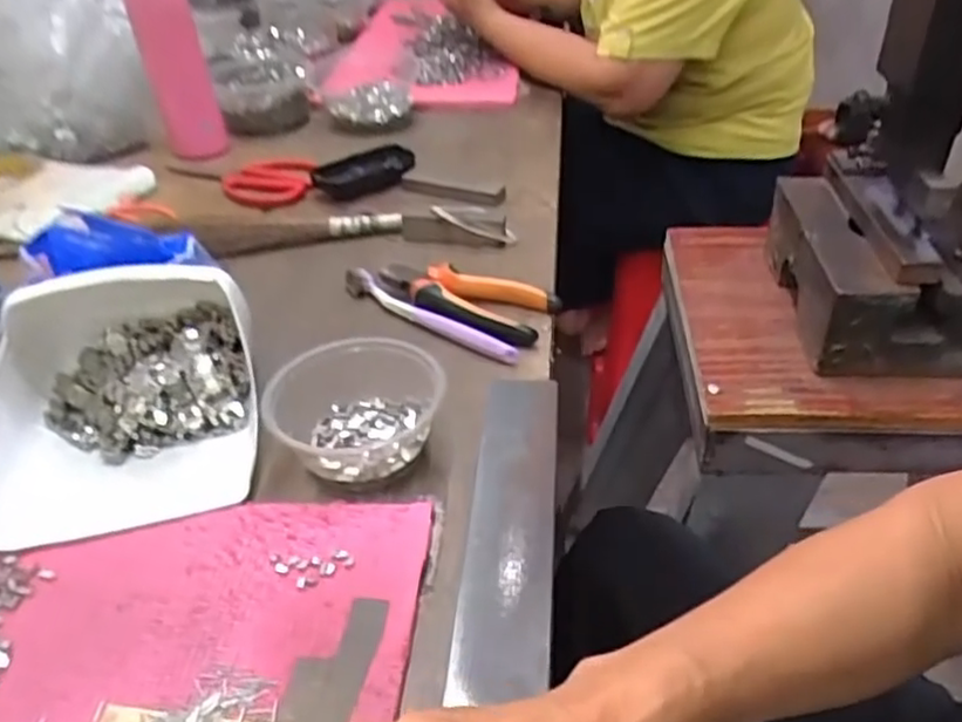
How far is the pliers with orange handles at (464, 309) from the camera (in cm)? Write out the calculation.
Edge pixels: (379, 269), (533, 345)
Real size ≈ 13.9 cm
Size in the image = sqrt((533 - 379)^2 + (345 - 269)^2) = 172 px
Focal length ≈ 760 px
Depth = focal length * real size / size in the image = 760 * 13.9 / 172 = 61.4 cm
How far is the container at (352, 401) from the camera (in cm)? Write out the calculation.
Edge pixels: (260, 405), (440, 405)
Real size ≈ 11.5 cm
Size in the image = 440 - 260 = 180 px
Depth = focal length * real size / size in the image = 760 * 11.5 / 180 = 48.6 cm
